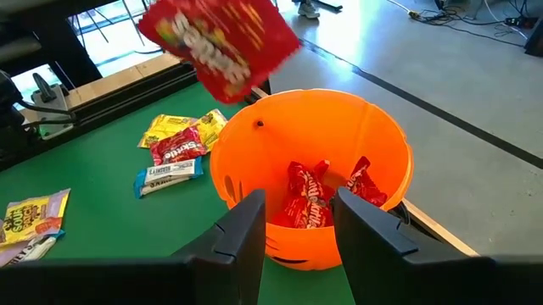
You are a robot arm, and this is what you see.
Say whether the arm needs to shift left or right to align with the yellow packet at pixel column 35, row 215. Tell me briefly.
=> The yellow packet at pixel column 35, row 215? left.
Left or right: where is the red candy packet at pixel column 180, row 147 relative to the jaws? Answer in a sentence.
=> It's left for the red candy packet at pixel column 180, row 147.
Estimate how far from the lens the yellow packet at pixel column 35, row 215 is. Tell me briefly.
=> About 37.7 cm.
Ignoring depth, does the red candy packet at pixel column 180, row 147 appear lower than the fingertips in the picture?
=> No.
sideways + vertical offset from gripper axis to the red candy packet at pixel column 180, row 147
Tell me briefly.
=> You'd move 16.3 cm left and 9.0 cm down.
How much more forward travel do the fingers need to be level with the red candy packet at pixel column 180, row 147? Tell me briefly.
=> I'd say 31.4 cm.
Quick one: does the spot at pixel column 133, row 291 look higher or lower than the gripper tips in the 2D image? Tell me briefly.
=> In the 2D image, the spot at pixel column 133, row 291 appears lower than the gripper tips.
